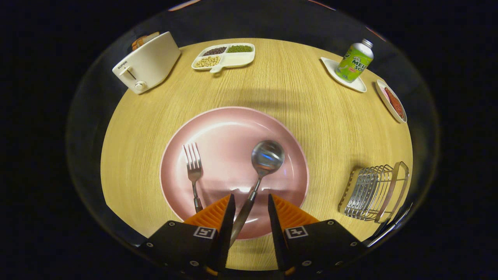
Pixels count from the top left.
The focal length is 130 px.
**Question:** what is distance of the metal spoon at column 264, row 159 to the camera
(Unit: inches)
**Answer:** Depth: 6.2 in.

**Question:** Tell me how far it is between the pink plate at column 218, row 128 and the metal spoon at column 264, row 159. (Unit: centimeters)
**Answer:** Estimated: 8.7 cm.

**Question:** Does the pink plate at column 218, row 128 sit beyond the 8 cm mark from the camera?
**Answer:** Yes.

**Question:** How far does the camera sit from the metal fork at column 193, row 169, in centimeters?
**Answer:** The camera is 16.9 cm from the metal fork at column 193, row 169.

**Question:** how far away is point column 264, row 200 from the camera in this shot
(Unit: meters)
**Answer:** Maybe 0.159 m.

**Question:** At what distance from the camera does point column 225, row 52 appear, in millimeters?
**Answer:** 243 mm.

